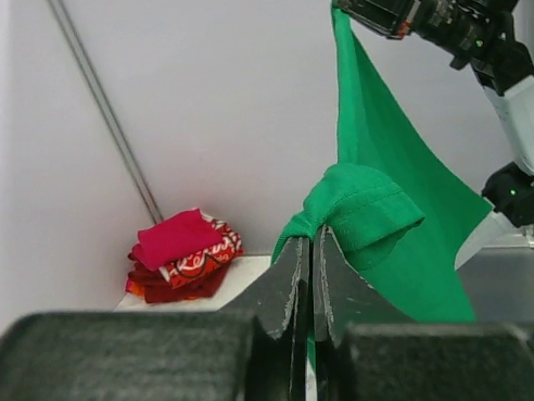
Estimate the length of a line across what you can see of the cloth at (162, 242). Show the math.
Physical size ≈ 20.6 cm
Endpoints: (134, 255), (210, 223)
Apparent size = √((210 - 134)² + (255 - 223)²) = 82 px
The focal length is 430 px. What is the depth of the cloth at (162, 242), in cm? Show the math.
Distance = focal length × physical size / apparent size = 430 × 20.6 / 82 = 108.0 cm
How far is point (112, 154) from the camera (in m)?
1.14
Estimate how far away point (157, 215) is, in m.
1.27
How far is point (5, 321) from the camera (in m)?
0.84
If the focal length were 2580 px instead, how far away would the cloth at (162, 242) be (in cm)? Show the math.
Distance = focal length × physical size / apparent size = 2580 × 20.6 / 82 = 648.1 cm
